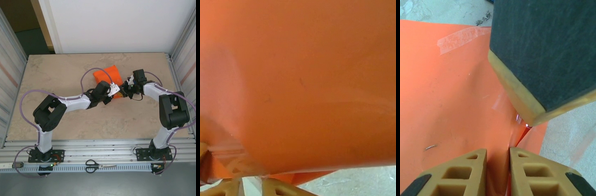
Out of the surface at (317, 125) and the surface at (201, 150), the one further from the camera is the surface at (201, 150).
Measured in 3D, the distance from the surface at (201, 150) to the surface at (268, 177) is 4 cm.
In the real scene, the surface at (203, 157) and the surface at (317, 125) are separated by 7 cm, point to point.
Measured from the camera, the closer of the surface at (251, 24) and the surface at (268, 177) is the surface at (251, 24).
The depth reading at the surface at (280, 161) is 8 cm.
